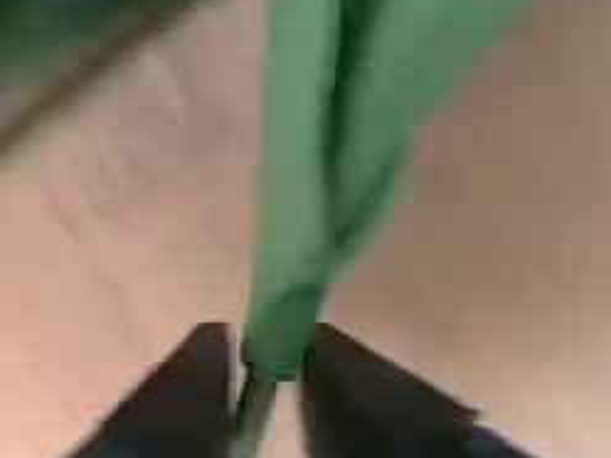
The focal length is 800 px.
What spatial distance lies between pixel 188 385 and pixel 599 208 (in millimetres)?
61

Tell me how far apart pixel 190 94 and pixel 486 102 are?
0.04 meters

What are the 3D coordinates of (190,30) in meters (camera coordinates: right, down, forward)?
(-0.017, -0.029, 0.114)

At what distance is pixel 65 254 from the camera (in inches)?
5.12

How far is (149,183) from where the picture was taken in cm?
12.4

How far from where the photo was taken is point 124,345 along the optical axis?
0.13 metres

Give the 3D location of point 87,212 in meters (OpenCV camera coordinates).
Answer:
(-0.036, -0.003, 0.127)

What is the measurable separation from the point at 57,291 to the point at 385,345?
0.181 feet

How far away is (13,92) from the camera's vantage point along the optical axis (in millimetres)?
121

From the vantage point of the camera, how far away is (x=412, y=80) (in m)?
0.10

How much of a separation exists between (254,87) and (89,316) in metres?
0.05

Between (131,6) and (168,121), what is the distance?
1.8 cm

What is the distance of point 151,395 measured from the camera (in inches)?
3.06

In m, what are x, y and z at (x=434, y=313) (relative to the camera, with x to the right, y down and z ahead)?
(0.018, 0.012, 0.119)

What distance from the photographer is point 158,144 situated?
12.1cm

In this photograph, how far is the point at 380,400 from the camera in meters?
0.08

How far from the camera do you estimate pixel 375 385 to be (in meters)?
0.09
